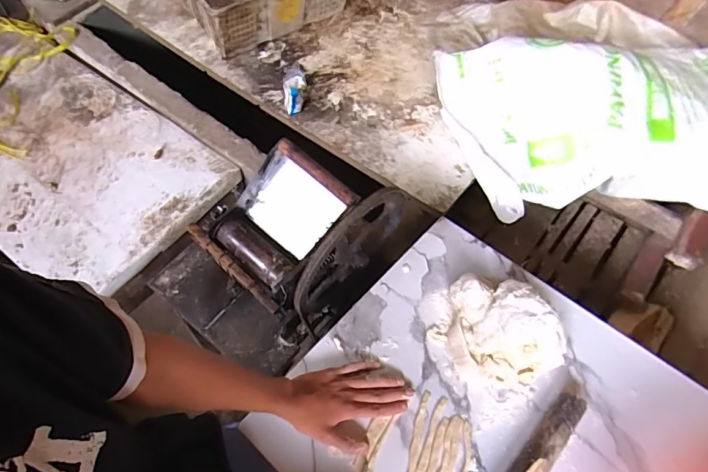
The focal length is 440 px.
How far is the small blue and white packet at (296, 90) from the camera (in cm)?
116.3
